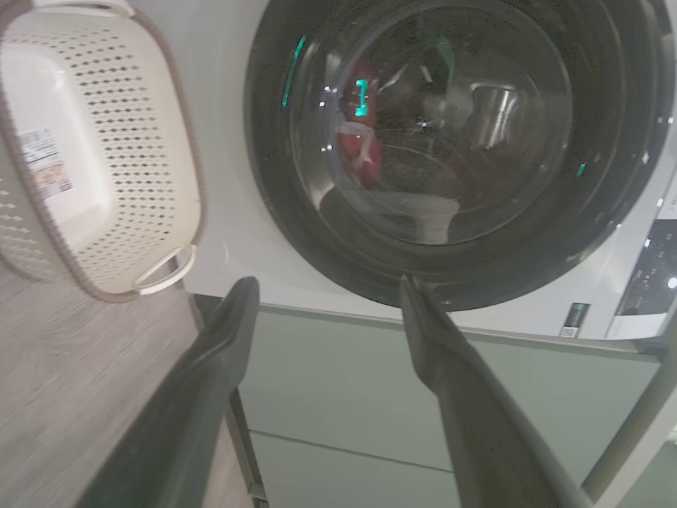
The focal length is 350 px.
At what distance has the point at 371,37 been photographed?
45.7cm

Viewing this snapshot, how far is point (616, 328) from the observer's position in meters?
0.536

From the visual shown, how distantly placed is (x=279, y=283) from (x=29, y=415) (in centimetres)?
40.8

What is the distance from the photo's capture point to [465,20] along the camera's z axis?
1.422 ft

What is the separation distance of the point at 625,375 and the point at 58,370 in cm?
92.0

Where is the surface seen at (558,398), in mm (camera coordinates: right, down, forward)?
(422, 276, 635)

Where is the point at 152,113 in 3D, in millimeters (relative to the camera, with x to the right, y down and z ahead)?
(-267, -202, 499)

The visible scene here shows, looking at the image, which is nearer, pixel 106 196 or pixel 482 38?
pixel 482 38

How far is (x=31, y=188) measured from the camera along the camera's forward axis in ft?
0.989

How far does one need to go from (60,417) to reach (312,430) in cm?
55.2

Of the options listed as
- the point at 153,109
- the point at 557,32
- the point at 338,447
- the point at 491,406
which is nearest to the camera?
the point at 491,406

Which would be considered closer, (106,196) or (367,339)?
(106,196)

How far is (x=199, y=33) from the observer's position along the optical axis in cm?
48.6

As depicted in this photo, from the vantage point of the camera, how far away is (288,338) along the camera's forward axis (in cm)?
72.7

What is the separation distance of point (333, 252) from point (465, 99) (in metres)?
0.290

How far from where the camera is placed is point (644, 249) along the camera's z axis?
0.473 meters

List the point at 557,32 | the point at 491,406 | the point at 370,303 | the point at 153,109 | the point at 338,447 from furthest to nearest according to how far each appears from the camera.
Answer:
the point at 338,447, the point at 370,303, the point at 153,109, the point at 557,32, the point at 491,406

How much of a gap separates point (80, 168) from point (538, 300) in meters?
0.728

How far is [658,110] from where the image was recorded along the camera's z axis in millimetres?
382

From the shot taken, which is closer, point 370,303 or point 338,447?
point 370,303

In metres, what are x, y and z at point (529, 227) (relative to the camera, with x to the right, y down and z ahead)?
(0.267, -0.037, 0.478)

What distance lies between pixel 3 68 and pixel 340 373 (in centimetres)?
71.5

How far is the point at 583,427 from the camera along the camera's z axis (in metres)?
0.653
